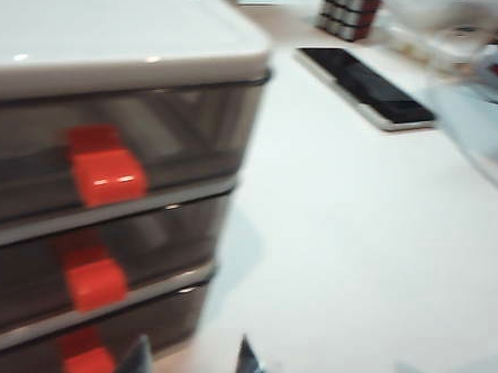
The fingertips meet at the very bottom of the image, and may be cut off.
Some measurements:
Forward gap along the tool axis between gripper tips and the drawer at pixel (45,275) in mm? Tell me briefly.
Close to 69mm.
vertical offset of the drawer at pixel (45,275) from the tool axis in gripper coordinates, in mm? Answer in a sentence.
Go 41mm down.
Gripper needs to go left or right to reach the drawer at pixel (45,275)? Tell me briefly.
Left, as far as I can tell.
